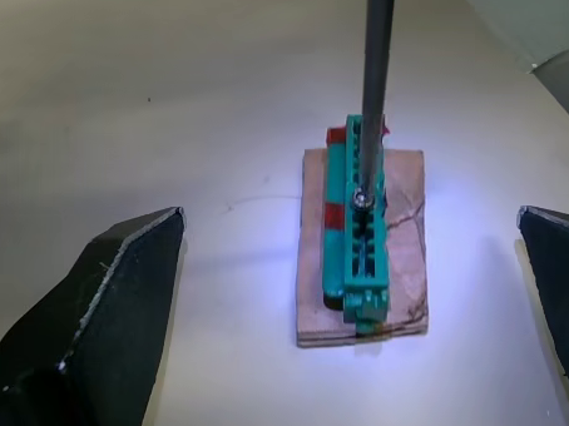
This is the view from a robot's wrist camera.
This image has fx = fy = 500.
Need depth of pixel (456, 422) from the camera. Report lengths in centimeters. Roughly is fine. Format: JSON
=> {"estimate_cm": 9}
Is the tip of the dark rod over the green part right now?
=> Yes, the rod's tip is over the green part.
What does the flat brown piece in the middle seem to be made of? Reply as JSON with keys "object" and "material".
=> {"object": "flat brown piece", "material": "cardboard"}
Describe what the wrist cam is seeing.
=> A green slotted part with red bits sits on a flat brown rectangular piece, on a pale surface. A dark rod comes down from the top of the view to the green part, and dark gripper fingers show at the left and right edges.
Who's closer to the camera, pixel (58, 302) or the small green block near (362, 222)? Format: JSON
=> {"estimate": "pixel (58, 302)"}
